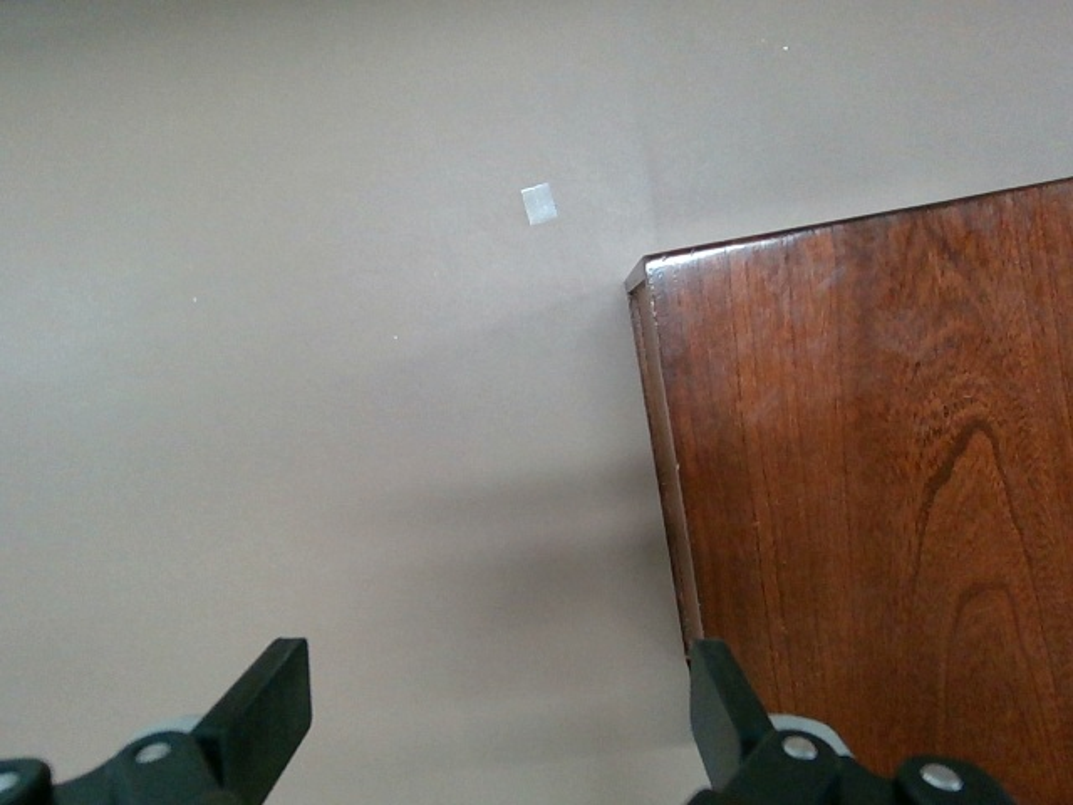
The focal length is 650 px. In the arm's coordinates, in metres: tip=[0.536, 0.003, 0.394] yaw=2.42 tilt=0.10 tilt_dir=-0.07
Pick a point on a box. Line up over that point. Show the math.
Box: at (870, 485)
Spot straight below the gripper: (568, 411)
Offset right in the image ≈ 0.169 m
Offset up in the image ≈ -0.010 m
Image right, in the arm's axes = (cos(yaw), sin(yaw)) = (cos(2.42), sin(2.42)) = (-0.751, 0.661)
Image up, in the arm's axes = (-sin(yaw), cos(yaw)) = (-0.661, -0.751)
Move = offset right × image right + offset up × image up = 0.169 × (-0.751, 0.661) + (-0.010) × (-0.661, -0.751) = (-0.120, 0.119) m
Goal = tip + move = (0.536, 0.003) + (-0.120, 0.119) = (0.416, 0.122) m
Length of the move = √((-0.120)² + 0.119²) = 0.169 m
Already lined up (within 0.02 m)? 0.169 ≥ 0.02, so no
